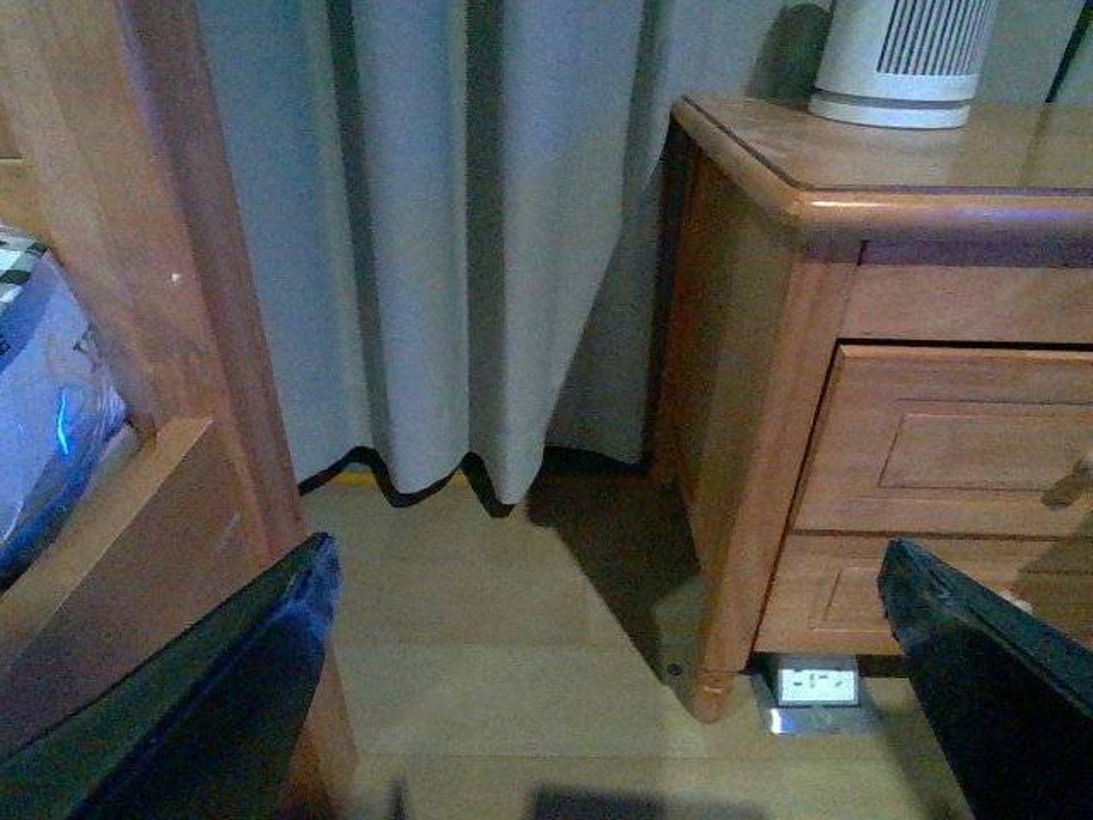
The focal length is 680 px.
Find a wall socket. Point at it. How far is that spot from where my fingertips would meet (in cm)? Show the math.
Where the fingertips would meet: at (605, 563), depth ≈ 10.2 cm
Wall socket: at (806, 679), depth ≈ 65.4 cm
Forward = object depth - fingertip depth = 65.4 - 10.2 = 55.2 cm
Right of the fingertips ≈ 24.3 cm
Down from the fingertips ≈ 22.9 cm
Straight-line distance = sqrt(forward^2 + right^2 + down^2) = sqrt(55.2^2 + 24.3^2 + 22.9^2) = 64.5 cm
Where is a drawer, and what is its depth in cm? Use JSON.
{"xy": [958, 443], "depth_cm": 44.5}
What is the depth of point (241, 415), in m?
0.367
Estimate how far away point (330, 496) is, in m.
0.919
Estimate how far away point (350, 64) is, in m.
0.642
